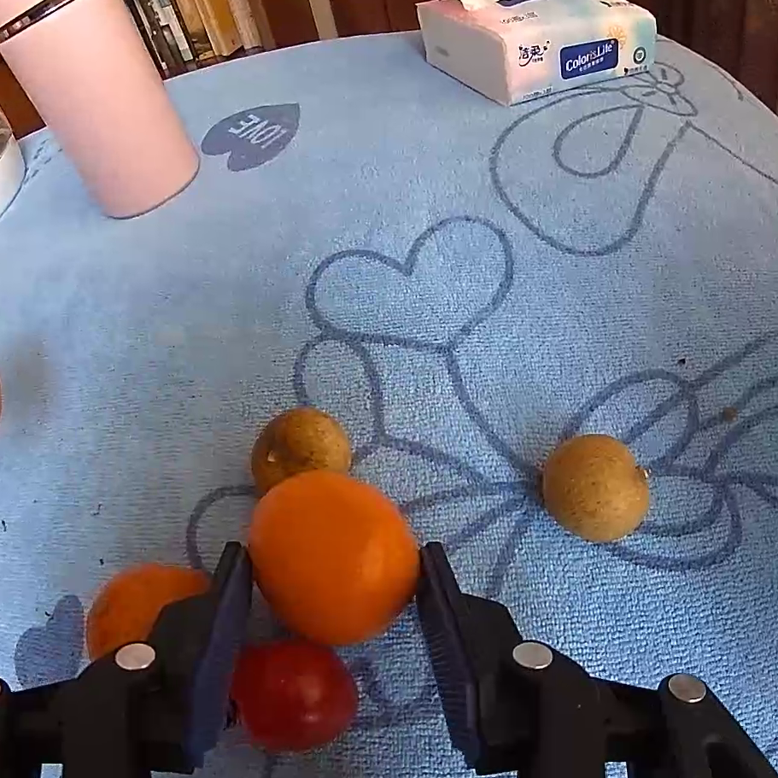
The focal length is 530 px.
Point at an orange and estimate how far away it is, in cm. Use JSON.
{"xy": [332, 546], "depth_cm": 10.7}
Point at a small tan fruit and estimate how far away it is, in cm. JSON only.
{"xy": [593, 477], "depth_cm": 11.3}
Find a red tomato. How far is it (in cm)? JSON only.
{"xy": [294, 693], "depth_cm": 10.1}
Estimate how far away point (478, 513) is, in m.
0.135
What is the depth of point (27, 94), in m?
0.190
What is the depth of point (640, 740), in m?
0.061
